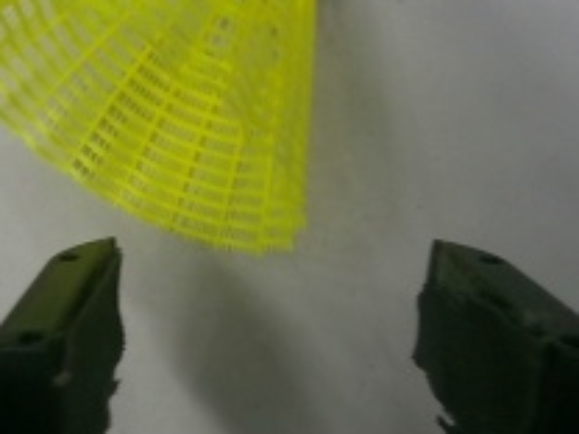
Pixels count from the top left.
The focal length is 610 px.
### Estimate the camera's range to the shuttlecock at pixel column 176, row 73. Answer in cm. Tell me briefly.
Somewhere near 11.9 centimeters.

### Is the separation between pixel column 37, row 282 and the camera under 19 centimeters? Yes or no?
Yes.

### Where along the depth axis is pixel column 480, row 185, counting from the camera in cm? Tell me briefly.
Its depth is about 12.3 centimeters.

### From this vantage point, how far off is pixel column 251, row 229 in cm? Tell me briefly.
Somewhere near 12.1 centimeters.

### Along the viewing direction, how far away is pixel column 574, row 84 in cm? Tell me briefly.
It's 12.5 centimeters away.

